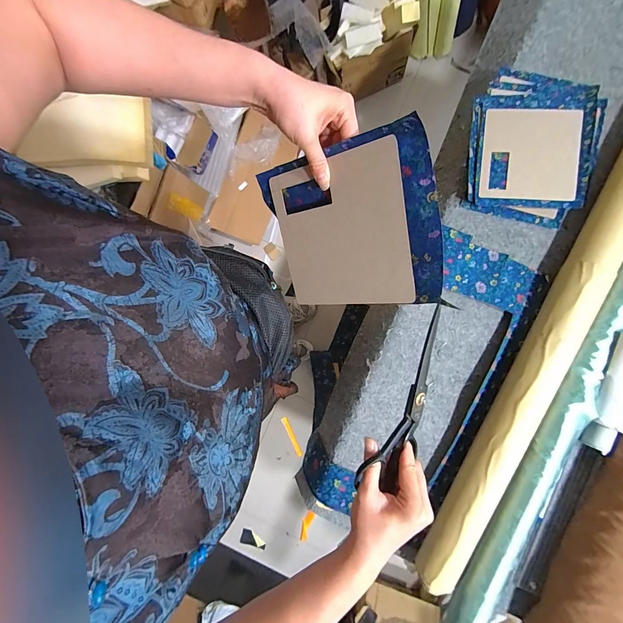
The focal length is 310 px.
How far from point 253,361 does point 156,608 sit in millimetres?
195

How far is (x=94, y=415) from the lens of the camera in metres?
0.168

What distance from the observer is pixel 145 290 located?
0.220 meters

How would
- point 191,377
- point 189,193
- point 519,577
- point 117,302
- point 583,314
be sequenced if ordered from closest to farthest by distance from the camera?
point 117,302 < point 191,377 < point 583,314 < point 519,577 < point 189,193

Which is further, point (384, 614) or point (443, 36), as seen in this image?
point (443, 36)

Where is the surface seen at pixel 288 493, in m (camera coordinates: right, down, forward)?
(-0.106, 0.852, 1.470)

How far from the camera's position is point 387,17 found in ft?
3.677

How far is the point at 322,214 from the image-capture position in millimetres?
396

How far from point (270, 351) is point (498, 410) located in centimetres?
46.8

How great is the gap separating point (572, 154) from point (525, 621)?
93.3 cm

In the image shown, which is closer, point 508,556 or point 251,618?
point 251,618

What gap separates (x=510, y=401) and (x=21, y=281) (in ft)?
2.330

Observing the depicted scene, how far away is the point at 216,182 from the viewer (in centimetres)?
126.9

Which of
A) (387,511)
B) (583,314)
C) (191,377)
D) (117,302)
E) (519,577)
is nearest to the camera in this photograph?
(117,302)

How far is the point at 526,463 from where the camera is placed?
0.619 metres

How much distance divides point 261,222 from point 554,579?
1412 millimetres

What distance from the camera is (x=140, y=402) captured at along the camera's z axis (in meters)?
0.197

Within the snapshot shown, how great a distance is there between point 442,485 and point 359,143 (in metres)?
0.673

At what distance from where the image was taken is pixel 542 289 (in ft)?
2.125

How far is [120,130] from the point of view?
723 millimetres

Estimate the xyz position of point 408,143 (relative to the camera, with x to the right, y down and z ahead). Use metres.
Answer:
(0.099, -0.170, 0.317)

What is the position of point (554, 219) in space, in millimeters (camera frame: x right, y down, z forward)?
(498, -189, 640)

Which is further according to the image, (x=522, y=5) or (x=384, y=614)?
(x=384, y=614)
